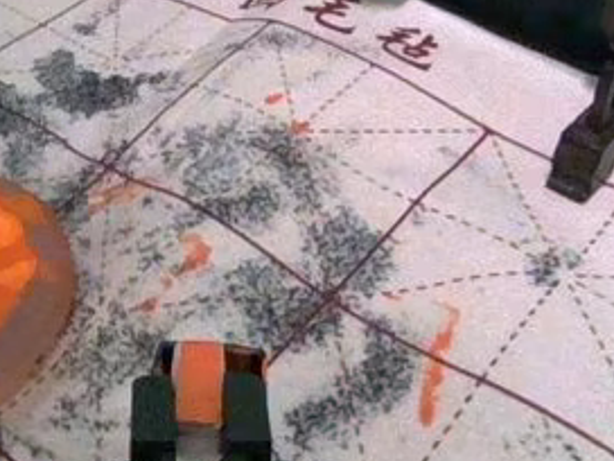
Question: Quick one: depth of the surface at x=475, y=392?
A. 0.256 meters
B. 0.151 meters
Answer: A

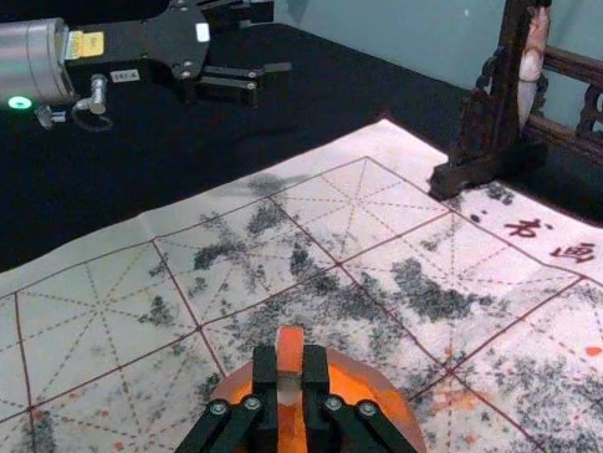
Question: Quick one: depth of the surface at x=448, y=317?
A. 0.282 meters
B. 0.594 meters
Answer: A

